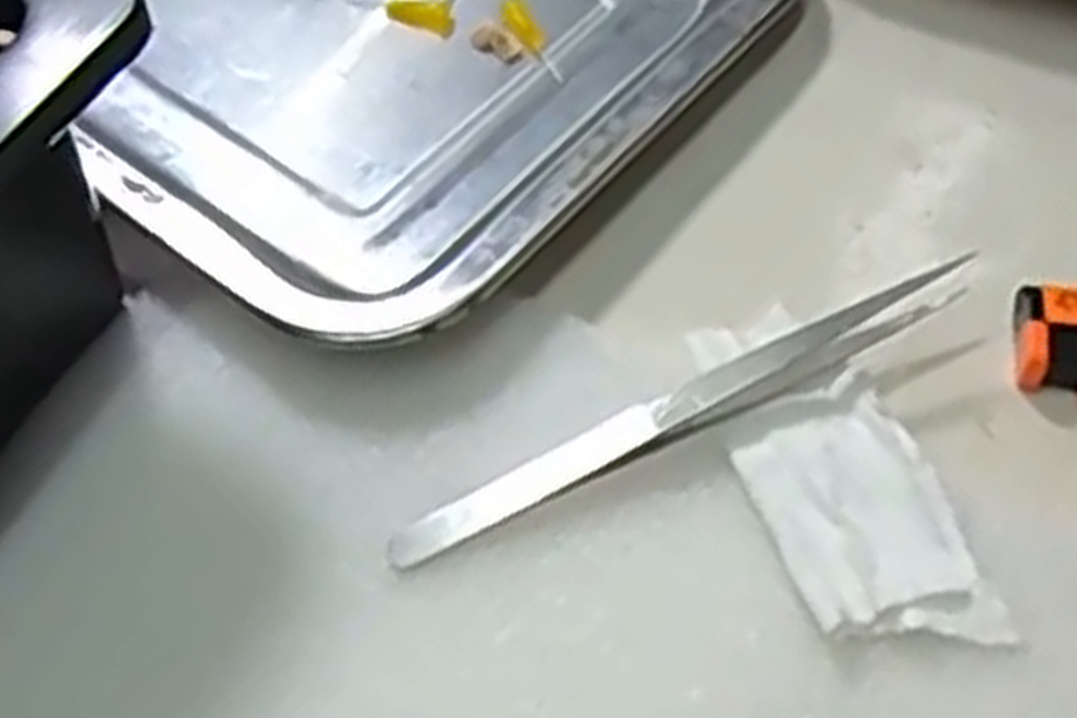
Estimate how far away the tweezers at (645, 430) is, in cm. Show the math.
Opposite edges: (386, 552), (951, 293)
True span across the line of sight ≈ 13.3 cm
Span in the image = √((951 − 386)² + (552 − 293)²) = 622 px
Focal length ≈ 1430 px
Depth = focal length × true span ÷ span in the image = 1430 × 13.3 ÷ 622 = 30.6 cm
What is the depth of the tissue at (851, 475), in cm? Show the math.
Opposite edges: (775, 305), (947, 637)
True span across the line of sight ≈ 7.6 cm
Span in the image = √((947 − 775)² + (637 − 305)²) = 374 px
Depth = focal length × true span ÷ span in the image = 1430 × 7.6 ÷ 374 = 29.1 cm
